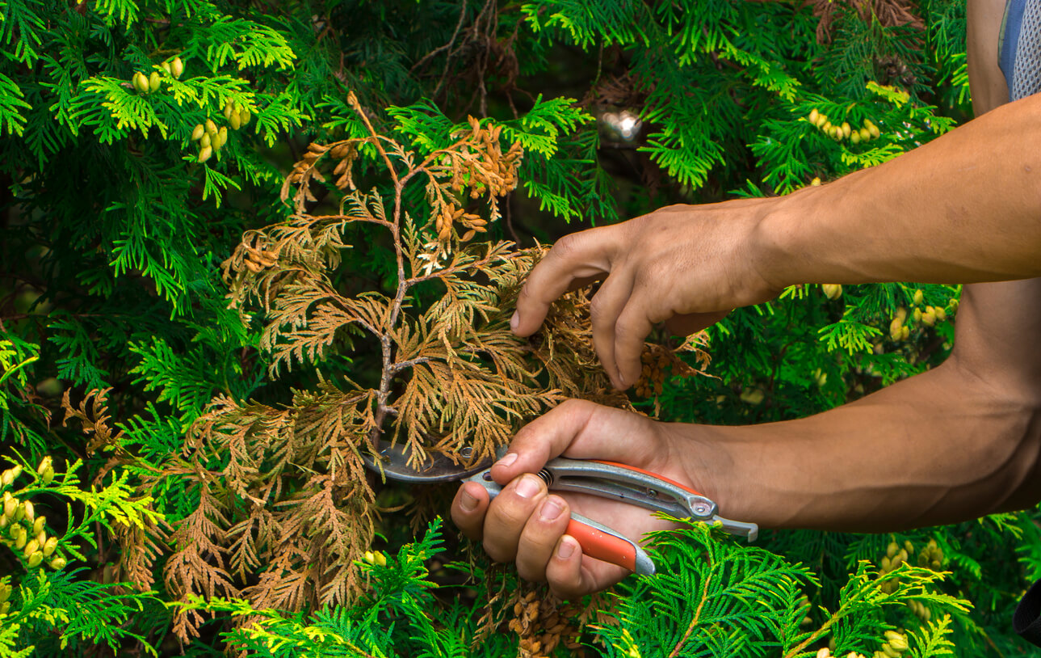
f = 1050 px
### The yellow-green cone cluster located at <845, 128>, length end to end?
5 cm

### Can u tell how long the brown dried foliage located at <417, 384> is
29 cm

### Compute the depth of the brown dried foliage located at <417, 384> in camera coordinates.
51 cm

